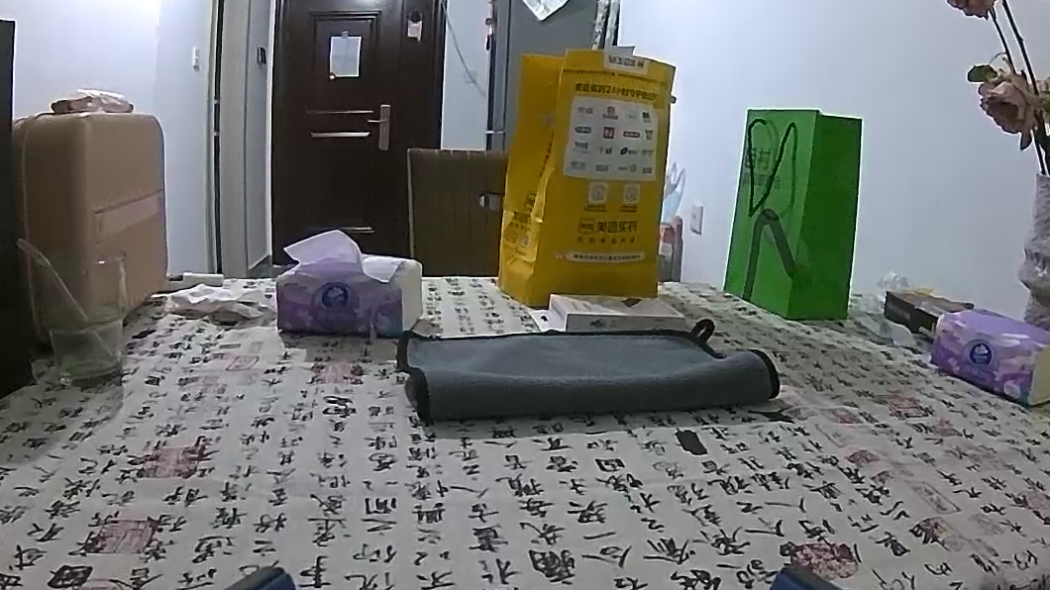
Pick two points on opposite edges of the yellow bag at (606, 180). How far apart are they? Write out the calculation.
Actual span: about 19.6 cm
Edges: (507, 173), (664, 185)
Span in pixels = sqrt((664 - 507)^2 + (185 - 173)^2) = 157 px
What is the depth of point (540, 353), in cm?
64.3
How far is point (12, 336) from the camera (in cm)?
52.0
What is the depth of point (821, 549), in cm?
38.1
